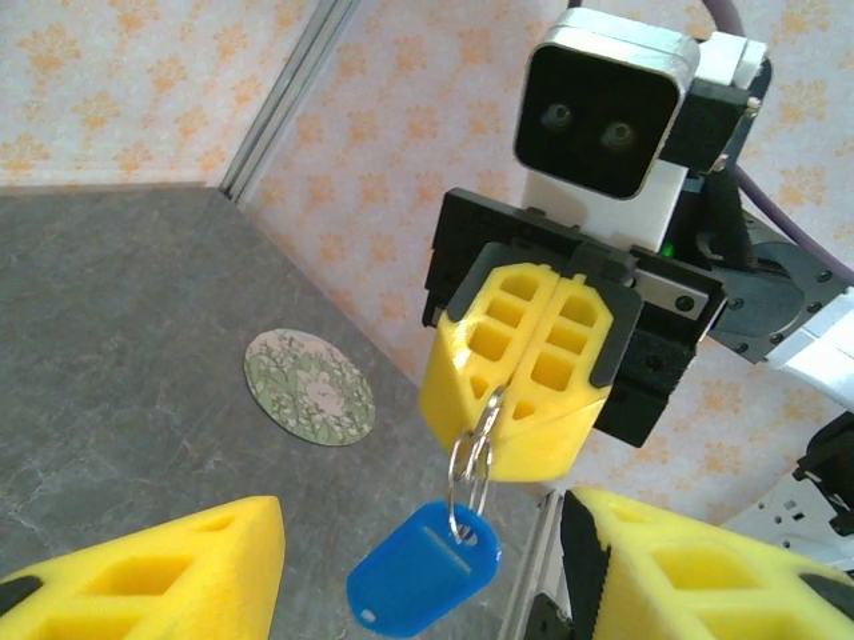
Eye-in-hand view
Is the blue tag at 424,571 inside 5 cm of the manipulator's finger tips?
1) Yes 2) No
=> 1) Yes
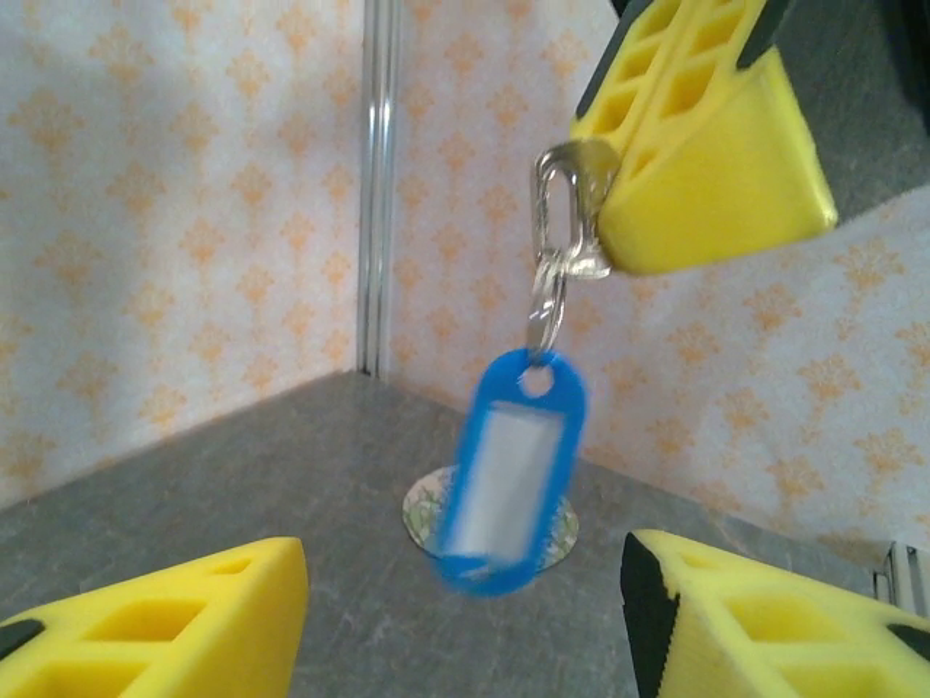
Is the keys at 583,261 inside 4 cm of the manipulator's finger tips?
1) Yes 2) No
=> 2) No
